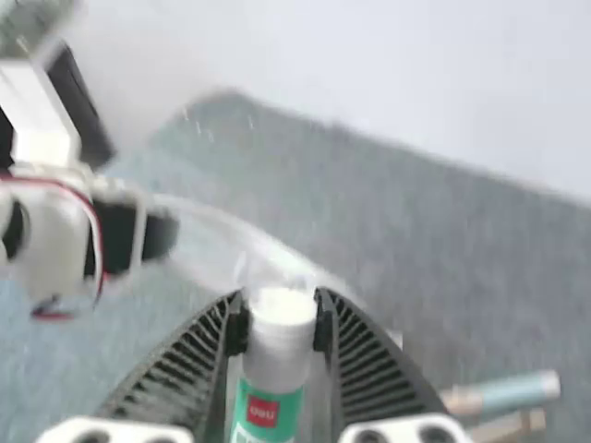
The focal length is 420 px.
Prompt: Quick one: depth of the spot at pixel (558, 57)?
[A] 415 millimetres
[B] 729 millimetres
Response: A

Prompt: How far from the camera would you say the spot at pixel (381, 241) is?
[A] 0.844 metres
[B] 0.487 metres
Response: B

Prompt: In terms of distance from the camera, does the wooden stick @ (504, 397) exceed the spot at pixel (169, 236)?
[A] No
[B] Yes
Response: B

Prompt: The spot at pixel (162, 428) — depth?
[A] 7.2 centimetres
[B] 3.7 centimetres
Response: A

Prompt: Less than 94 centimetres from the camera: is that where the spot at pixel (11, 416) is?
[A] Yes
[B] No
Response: A

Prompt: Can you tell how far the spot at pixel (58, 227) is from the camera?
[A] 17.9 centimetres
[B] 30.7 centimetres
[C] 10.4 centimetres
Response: A

